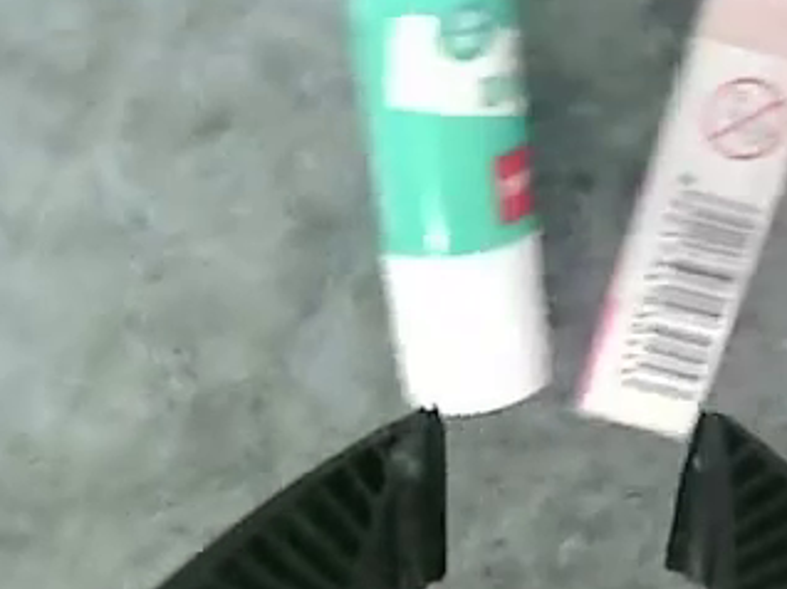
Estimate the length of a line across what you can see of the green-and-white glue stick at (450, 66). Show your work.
True span ≈ 2.1 cm
Endpoints: (354, 80), (521, 57)
Span in pixels = √((521 - 354)² + (80 - 57)²) = 169 px
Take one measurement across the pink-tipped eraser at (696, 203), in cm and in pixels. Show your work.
True span ≈ 1.7 cm
Endpoints: (645, 187), (767, 227)
Span in pixels = √((767 - 645)² + (227 - 187)²) = 128 px
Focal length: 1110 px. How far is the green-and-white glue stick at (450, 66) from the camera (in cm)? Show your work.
Distance = focal length · true span / span in pixels = 1110 · 2.1 / 169 = 13.8 cm
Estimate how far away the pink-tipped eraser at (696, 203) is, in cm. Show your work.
Distance = focal length · true span / span in pixels = 1110 · 1.7 / 128 = 14.7 cm
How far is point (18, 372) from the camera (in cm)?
16.5
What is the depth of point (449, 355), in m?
0.147
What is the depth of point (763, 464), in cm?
12.2
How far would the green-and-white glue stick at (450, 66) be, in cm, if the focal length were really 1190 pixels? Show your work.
Distance = focal length · true span / span in pixels = 1190 · 2.1 / 169 = 14.8 cm
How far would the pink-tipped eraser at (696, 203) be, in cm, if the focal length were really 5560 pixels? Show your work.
Distance = focal length · true span / span in pixels = 5560 · 1.7 / 128 = 73.8 cm
